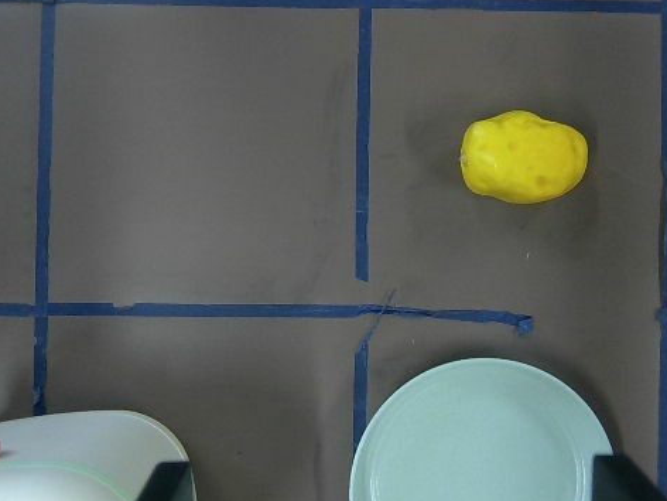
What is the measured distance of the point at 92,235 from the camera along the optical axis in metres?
0.502

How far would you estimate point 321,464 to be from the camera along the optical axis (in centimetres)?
50.8

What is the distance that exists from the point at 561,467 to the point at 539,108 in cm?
27.5

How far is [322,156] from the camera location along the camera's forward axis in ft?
1.643

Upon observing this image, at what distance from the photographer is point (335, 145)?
50.1cm

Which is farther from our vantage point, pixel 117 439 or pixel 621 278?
pixel 621 278

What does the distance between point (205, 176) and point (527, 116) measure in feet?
0.794

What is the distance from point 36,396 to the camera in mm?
506

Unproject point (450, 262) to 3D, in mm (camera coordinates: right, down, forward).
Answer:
(90, 9, 504)

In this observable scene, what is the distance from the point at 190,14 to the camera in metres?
0.497

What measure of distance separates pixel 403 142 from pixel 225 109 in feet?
0.456

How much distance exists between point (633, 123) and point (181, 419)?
1.369 feet

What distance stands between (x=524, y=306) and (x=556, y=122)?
0.465ft

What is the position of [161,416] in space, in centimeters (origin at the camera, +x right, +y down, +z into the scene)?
(-13.1, 12.7, 50.7)

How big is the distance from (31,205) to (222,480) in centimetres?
25.6

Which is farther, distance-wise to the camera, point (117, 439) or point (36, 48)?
point (36, 48)

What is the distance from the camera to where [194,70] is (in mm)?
498

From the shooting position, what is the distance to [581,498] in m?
0.496

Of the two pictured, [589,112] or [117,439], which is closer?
[117,439]

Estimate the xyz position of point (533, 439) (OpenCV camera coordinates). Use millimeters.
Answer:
(152, 143, 498)

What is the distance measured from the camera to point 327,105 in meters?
0.500
